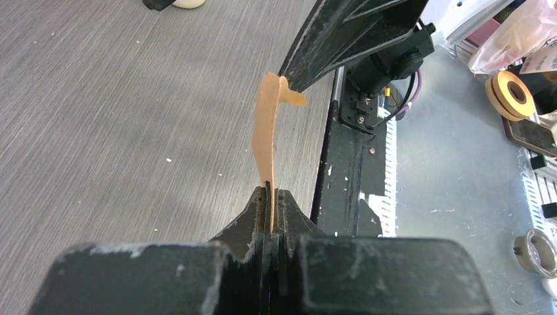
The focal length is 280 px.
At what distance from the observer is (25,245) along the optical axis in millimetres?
253

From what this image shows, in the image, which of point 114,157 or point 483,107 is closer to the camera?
point 114,157

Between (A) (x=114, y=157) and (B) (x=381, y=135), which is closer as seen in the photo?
(A) (x=114, y=157)

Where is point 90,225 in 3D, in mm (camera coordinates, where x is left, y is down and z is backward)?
(185, 66, -277)

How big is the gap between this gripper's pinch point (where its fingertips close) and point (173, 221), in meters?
0.200

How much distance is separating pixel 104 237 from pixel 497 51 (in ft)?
2.745

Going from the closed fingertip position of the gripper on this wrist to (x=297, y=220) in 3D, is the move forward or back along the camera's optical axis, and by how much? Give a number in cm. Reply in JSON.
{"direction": "back", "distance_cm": 5.4}

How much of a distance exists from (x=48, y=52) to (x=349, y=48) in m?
0.363

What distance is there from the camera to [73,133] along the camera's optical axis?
303 millimetres

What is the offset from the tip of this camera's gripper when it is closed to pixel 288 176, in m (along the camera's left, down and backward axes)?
(-0.017, 0.007, -0.235)

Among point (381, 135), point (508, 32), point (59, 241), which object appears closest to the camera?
point (59, 241)

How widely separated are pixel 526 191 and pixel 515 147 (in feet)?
0.360

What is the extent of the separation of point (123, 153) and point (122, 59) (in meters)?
0.131

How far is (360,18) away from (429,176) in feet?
1.453

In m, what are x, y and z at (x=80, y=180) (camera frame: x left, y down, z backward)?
(0.203, 0.022, -0.289)

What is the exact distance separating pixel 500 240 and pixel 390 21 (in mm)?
538

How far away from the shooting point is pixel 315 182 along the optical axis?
0.398 meters

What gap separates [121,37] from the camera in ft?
1.211

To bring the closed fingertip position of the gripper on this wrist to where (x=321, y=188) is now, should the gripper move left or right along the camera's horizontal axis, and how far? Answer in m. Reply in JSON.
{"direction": "right", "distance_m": 0.063}

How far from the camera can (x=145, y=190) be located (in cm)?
30.9

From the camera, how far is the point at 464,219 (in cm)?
48.3

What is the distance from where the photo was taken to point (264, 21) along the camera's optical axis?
1.585 ft

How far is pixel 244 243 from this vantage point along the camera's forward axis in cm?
7.6

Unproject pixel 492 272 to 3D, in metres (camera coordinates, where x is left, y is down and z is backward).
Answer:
(-0.352, 0.187, -0.461)

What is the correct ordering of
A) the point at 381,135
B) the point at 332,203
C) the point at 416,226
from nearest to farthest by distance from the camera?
the point at 332,203 → the point at 416,226 → the point at 381,135

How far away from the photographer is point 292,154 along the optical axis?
1.314 feet

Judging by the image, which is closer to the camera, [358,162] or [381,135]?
[358,162]
